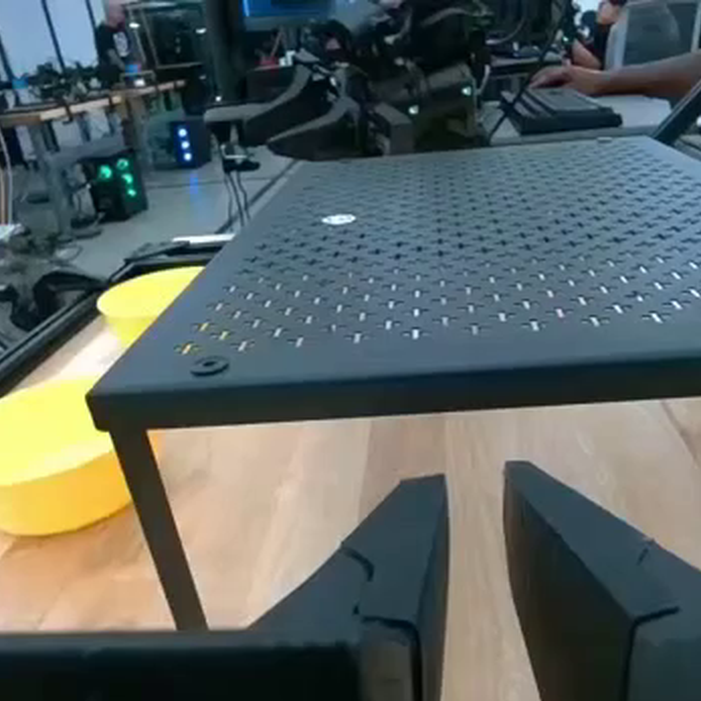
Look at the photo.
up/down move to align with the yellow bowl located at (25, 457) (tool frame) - Down 13.8 cm.
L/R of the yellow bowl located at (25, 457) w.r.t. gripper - Left.
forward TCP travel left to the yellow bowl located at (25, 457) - 27.1 cm.
